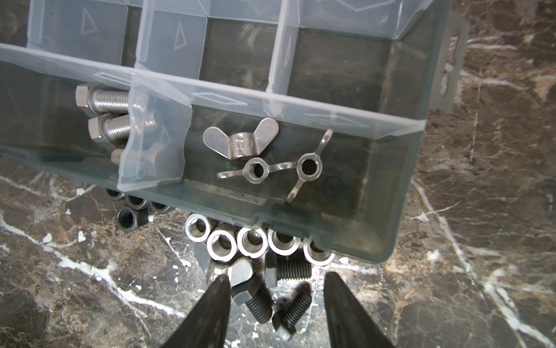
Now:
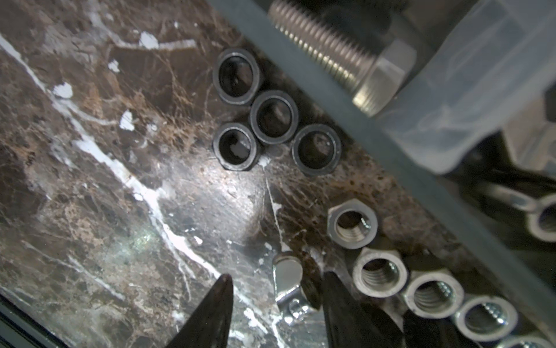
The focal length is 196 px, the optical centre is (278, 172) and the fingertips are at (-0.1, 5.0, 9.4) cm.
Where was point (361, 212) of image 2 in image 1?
[198, 218]
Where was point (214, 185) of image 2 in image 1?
[133, 246]
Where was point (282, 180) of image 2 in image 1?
[163, 223]
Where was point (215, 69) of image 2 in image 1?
[104, 189]
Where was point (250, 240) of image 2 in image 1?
[165, 269]
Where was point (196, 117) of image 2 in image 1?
[112, 214]
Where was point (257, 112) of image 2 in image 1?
[128, 197]
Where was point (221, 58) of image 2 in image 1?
[104, 183]
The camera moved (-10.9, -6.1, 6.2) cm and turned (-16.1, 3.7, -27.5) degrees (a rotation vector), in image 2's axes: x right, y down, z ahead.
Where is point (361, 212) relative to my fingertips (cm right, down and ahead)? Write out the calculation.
Same point in image 1: (198, 218)
Lens distortion: small
Corrected for the turn = (198, 218) rotated by (16.1, -3.7, 27.5) degrees = (184, 118)
Disparity in x = 184 - 361 = -177 px
Pixels from centre = 184 - 278 = -94 px
Depth = (focal length * move right - pixels from centre * move ahead) / disparity = (196 * (-10.9) - (-94) * 6.2) / (-177) = (-2136.4 - (-582.8)) / (-177) = -1553.6 / (-177) = 8.8 cm
Right of the camera = (x - centre x) * depth / focal length = (361 - 278) * 8.8 / 196 = 3.7 cm
Down from the camera = (y - centre y) * depth / focal length = (212 - 172) * 8.8 / 196 = 1.8 cm
Offset = (right, down, depth) - fingertips = (3.7, 1.8, 8.8) - (-0.1, 5.0, 9.4) = (3.8, -3.2, -0.6) cm
Between the fingers? no
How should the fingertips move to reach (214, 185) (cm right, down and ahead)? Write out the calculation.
Same point in image 1: (133, 246)
Lens distortion: small
Corrected for the turn = (133, 246) rotated by (16.1, -3.7, 27.5) degrees = (109, 113)
Disparity in x = 109 - 214 = -105 px
Pixels from centre = 109 - 278 = -169 px
Depth = (focal length * move right - pixels from centre * move ahead) / disparity = (196 * (-10.9) - (-169) * 6.2) / (-105) = (-2136.4 - (-1047.8)) / (-105) = -1088.6 / (-105) = 10.4 cm
Right of the camera = (x - centre x) * depth / focal length = (214 - 278) * 10.4 / 196 = -3.4 cm
Down from the camera = (y - centre y) * depth / focal length = (185 - 172) * 10.4 / 196 = 0.7 cm
Offset = (right, down, depth) - fingertips = (-3.4, 0.7, 10.4) - (-0.1, 5.0, 9.4) = (-3.3, -4.3, 1.0) cm
Between the fingers? no
